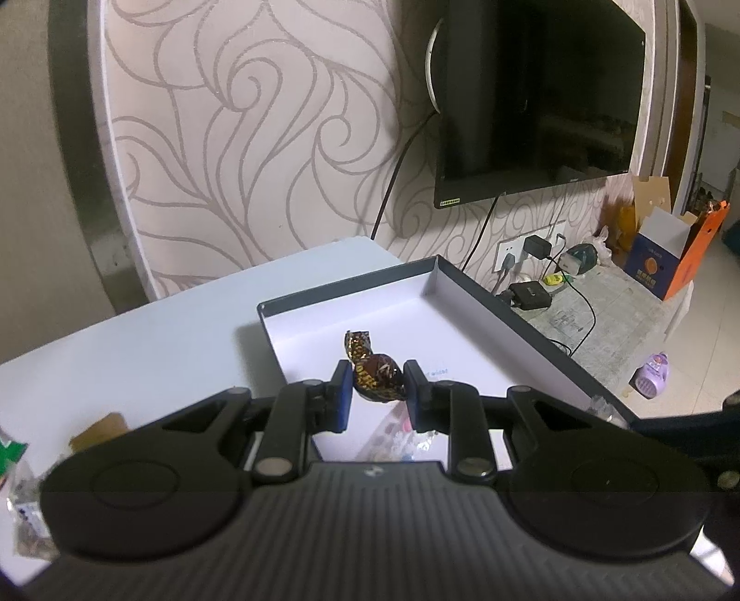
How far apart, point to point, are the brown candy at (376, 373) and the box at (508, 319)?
The straight-line distance between the brown candy at (376, 373) and the box at (508, 319) is 149 mm.

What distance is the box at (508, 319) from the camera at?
By my estimate, the box at (508, 319) is 257 mm from the camera.

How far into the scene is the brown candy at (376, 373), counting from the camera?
The camera's distance to the brown candy at (376, 373) comes out to 152 mm.

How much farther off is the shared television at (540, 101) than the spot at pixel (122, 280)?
The additional distance from the camera to the shared television at (540, 101), beyond the spot at pixel (122, 280), is 193 mm.

